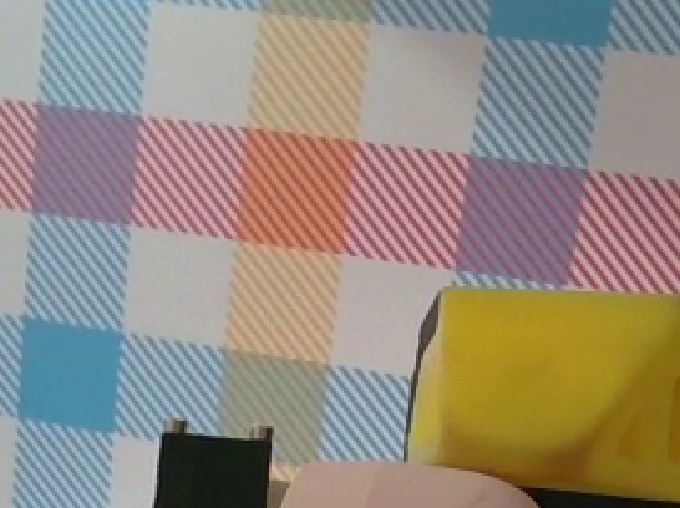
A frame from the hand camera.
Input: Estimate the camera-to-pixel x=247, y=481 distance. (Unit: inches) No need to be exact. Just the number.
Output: 7
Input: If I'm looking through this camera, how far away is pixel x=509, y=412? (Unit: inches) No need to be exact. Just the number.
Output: 4
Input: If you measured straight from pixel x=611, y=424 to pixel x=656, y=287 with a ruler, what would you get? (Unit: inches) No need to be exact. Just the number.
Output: 25
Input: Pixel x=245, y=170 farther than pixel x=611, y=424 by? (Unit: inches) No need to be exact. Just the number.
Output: 26
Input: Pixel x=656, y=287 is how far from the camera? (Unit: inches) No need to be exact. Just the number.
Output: 28
